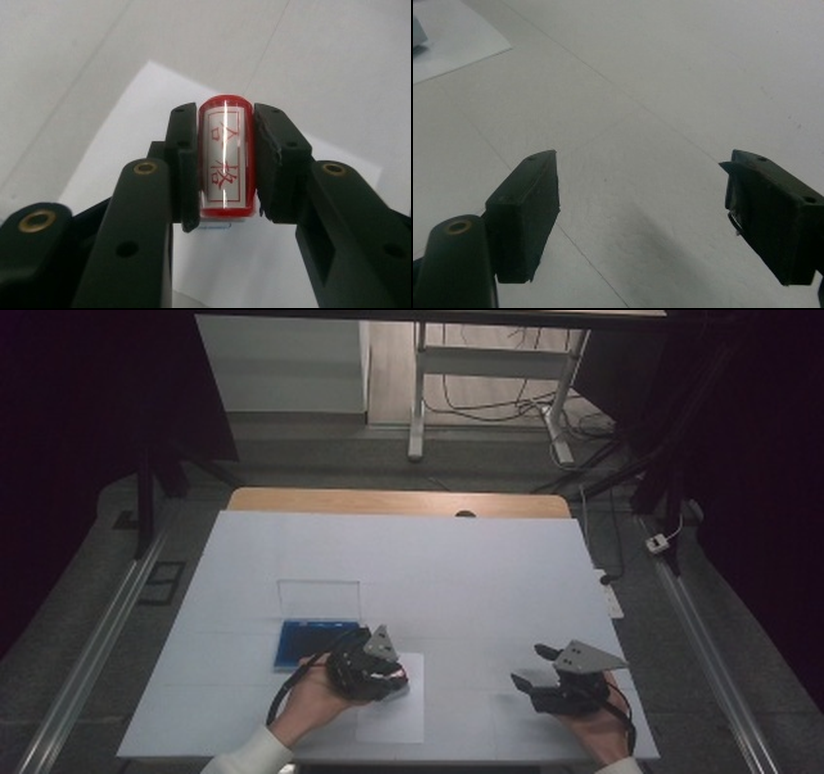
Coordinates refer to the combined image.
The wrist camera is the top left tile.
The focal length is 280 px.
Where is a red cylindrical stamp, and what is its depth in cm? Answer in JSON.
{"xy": [225, 157], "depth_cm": 10.3}
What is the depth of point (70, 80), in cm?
16.0
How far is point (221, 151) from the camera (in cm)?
10.4
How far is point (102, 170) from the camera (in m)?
0.146
